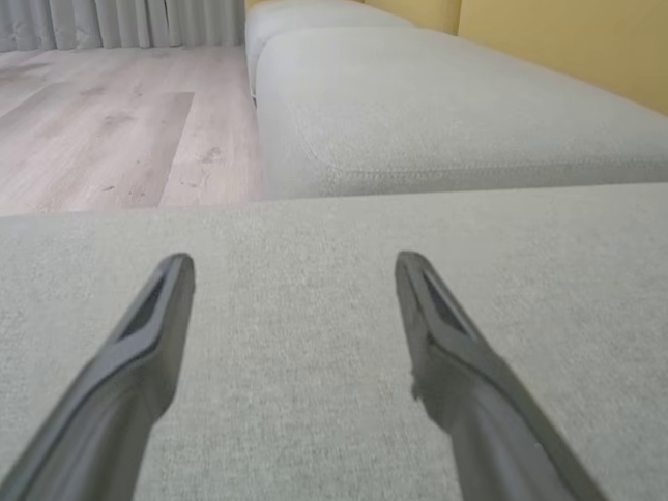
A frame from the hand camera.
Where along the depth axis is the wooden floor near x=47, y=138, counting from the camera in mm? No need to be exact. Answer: That's 1613 mm.
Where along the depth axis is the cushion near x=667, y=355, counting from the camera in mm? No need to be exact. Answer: That's 232 mm.
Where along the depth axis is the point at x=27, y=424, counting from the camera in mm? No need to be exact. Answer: That's 191 mm.
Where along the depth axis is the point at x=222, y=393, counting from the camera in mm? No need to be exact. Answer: That's 206 mm.
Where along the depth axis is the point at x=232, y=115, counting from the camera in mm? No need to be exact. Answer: That's 1901 mm.
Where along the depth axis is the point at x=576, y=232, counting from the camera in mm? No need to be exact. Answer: That's 334 mm.
